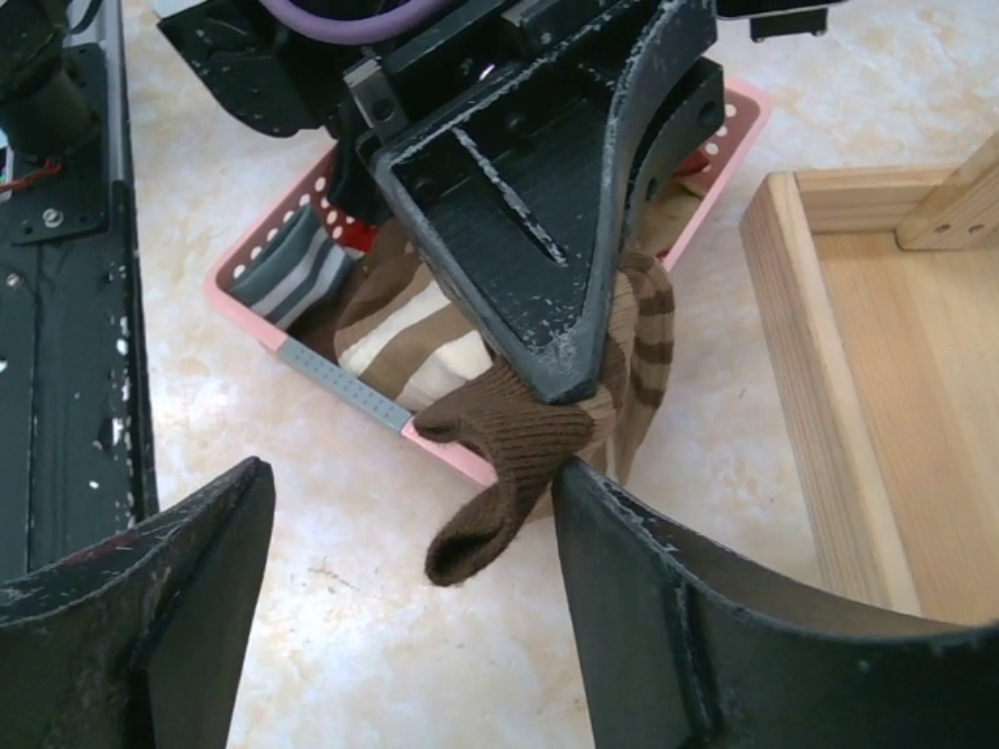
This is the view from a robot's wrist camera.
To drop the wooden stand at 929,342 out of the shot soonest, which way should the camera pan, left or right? left
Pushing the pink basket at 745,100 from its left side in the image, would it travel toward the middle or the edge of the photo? the edge
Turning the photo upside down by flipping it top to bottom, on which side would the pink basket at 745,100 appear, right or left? right
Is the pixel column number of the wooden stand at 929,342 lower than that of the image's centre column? no
